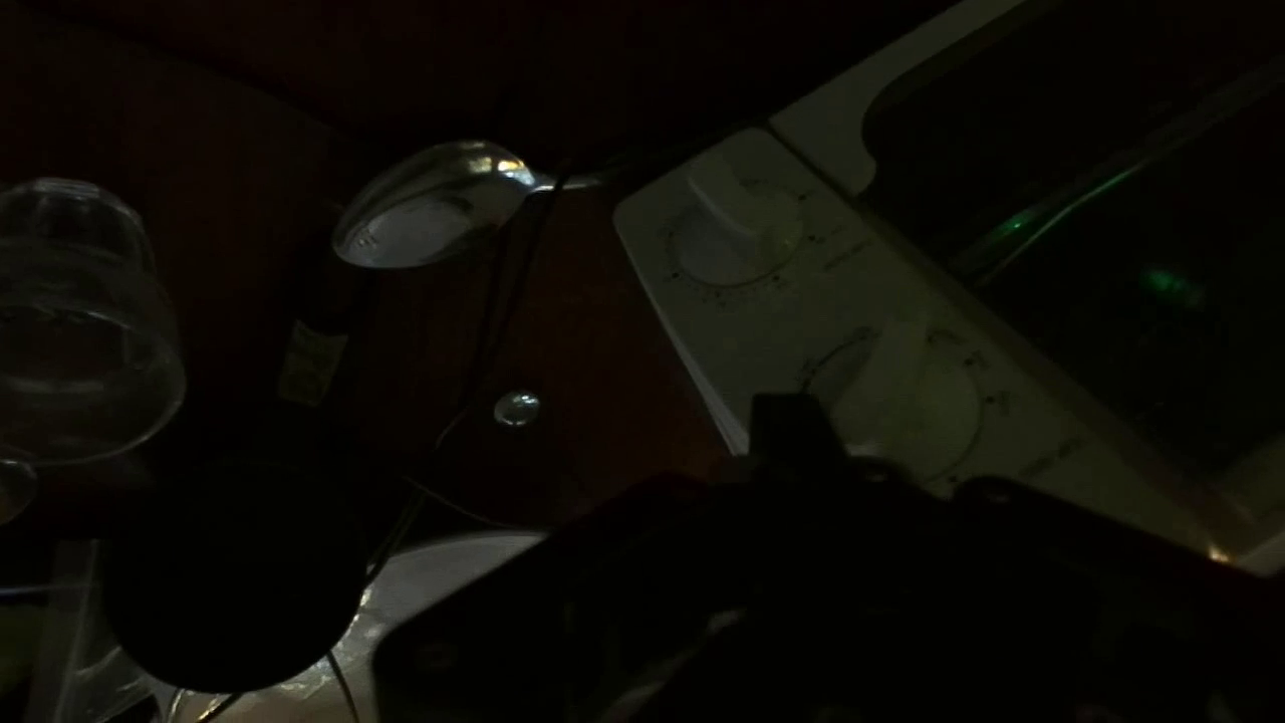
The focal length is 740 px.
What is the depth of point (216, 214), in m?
0.219
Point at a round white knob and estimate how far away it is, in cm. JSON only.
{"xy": [734, 239], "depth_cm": 21.2}
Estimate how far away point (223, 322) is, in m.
0.243
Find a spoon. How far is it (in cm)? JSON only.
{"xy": [439, 202], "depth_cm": 22.0}
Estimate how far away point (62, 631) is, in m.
0.247
